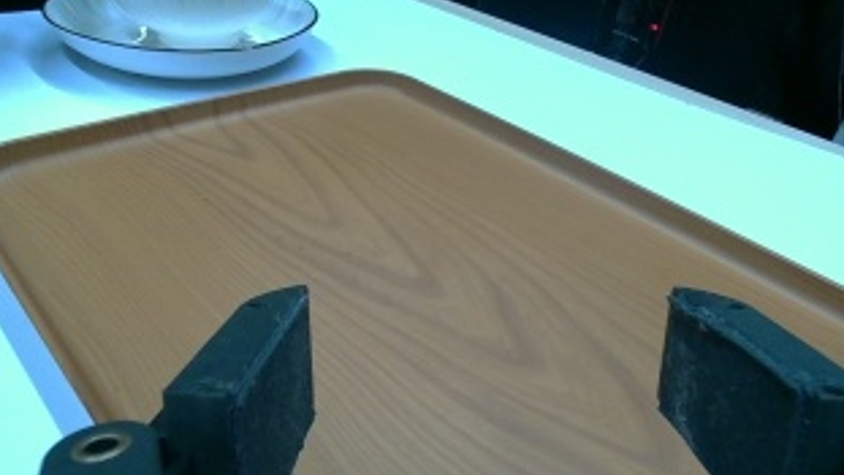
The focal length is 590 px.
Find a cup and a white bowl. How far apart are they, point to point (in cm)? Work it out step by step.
Cup: at (194, 1), depth ≈ 37.3 cm
White bowl: at (158, 58), depth ≈ 36.3 cm
Difference across the image ≈ 4.4 cm
Depth difference = 37.3 − 36.3 = 1.0 cm
Straight-line distance = √(difference across the image² + depth difference²) = √(4.4² + 1.0²) = 4.5 cm
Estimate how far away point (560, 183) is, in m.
0.329
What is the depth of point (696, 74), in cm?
179.5
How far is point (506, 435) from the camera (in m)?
0.190
